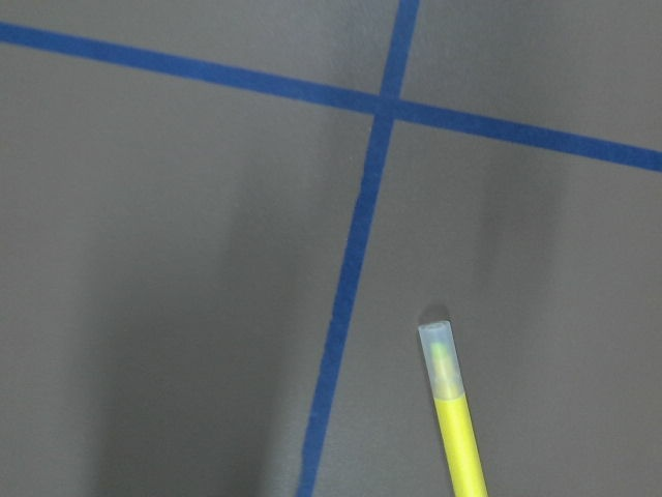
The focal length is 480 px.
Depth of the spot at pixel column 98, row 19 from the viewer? roughly 238 mm
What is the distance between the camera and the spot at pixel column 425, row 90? roughly 238 mm
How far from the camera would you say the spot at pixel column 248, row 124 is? roughly 239 mm
